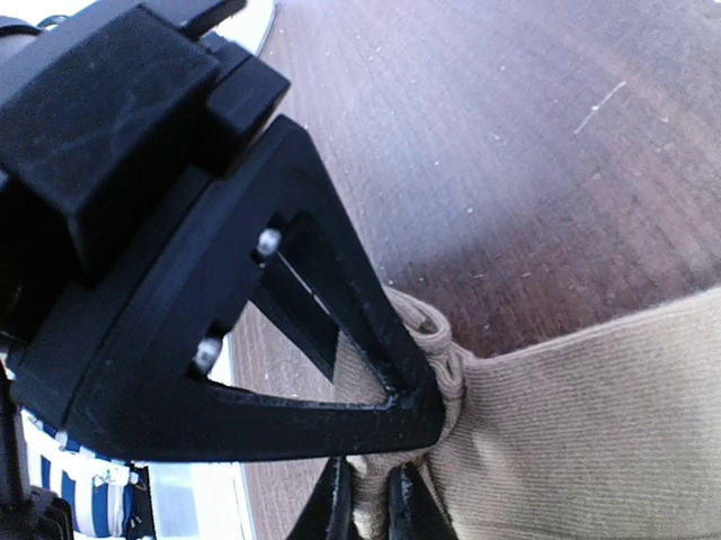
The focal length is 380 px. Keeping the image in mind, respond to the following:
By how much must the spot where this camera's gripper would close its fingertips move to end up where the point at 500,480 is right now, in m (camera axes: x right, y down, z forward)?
(0.031, -0.003, -0.014)

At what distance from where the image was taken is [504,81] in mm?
97

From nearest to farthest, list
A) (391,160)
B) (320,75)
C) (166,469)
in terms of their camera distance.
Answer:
(391,160) → (320,75) → (166,469)

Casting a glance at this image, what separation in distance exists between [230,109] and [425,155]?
0.260 ft

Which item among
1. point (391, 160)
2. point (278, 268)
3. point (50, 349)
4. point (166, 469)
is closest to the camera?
point (50, 349)

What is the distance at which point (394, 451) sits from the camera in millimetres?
77

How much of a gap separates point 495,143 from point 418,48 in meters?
0.063

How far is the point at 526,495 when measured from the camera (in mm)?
73

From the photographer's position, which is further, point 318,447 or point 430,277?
point 430,277

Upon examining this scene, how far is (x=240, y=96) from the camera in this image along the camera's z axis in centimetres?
5.5

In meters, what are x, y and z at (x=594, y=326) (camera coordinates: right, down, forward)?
(0.047, 0.012, 0.069)

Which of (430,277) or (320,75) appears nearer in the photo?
(430,277)

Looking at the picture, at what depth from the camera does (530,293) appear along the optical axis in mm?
83

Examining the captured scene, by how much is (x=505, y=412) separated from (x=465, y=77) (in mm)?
99

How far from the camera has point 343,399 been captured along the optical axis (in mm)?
95

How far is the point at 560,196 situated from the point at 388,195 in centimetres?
6.5

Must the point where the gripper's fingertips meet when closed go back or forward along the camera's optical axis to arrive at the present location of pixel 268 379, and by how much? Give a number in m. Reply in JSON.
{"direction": "forward", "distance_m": 0.095}

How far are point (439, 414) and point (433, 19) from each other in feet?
0.457

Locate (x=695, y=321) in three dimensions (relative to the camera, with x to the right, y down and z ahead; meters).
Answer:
(0.060, 0.010, 0.051)

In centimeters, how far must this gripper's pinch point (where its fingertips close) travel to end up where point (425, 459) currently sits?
1.5

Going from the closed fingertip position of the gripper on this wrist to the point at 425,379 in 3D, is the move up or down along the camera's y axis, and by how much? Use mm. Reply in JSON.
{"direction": "up", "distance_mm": 29}

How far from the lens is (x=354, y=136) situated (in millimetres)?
158

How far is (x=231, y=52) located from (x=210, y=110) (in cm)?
1.5

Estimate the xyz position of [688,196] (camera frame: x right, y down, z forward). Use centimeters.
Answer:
(6.3, -1.4, 5.5)

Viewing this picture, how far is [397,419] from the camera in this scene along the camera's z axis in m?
0.077

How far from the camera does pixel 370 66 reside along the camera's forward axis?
0.519 feet
